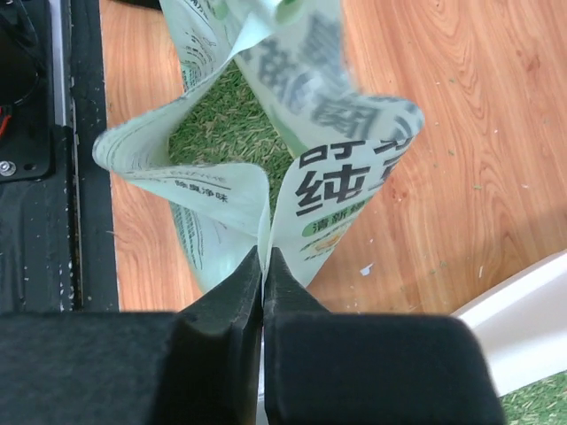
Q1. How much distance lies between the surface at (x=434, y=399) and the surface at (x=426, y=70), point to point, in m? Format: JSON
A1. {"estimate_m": 0.41}

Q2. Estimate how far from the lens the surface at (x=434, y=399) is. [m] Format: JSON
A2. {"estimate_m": 0.03}

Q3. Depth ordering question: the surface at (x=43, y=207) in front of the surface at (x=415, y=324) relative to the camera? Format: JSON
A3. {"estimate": false}

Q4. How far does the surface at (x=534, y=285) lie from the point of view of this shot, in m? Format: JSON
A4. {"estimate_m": 0.24}

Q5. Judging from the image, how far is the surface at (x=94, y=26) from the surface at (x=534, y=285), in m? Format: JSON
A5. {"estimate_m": 0.47}

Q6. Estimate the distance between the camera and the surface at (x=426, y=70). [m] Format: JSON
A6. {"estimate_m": 0.37}

